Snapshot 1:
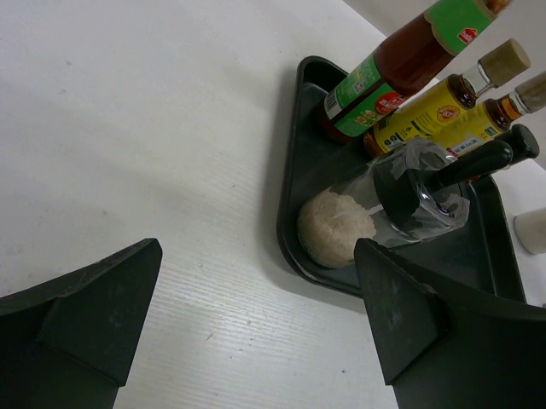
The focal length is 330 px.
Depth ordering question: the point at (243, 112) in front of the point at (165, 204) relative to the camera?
no
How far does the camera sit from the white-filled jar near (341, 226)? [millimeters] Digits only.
244
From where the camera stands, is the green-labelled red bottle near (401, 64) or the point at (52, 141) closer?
point at (52, 141)
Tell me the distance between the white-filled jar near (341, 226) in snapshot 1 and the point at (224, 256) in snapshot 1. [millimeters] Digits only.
87
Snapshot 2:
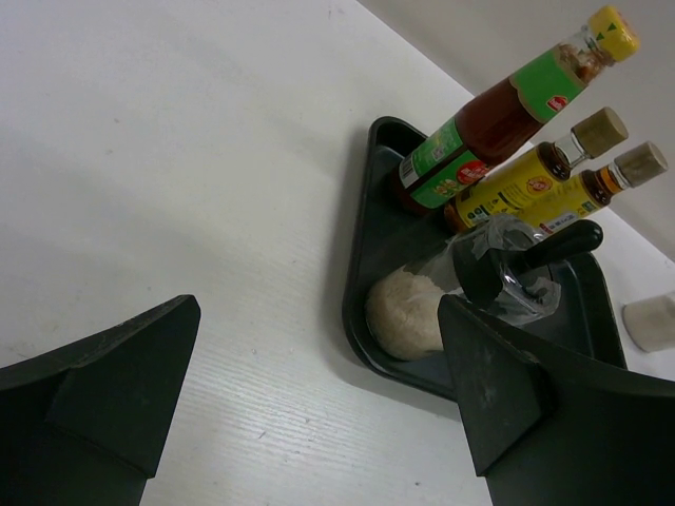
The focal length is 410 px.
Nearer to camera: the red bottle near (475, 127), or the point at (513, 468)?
point at (513, 468)
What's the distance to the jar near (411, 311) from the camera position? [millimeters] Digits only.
265
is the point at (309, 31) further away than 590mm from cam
no
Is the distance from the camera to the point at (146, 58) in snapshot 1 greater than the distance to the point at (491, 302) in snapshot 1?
yes
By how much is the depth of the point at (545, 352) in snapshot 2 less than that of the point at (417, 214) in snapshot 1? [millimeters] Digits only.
99
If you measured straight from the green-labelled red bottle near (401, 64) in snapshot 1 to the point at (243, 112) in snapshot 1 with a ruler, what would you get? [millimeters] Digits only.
135
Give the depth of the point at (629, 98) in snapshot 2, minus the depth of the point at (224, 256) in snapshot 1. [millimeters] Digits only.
291
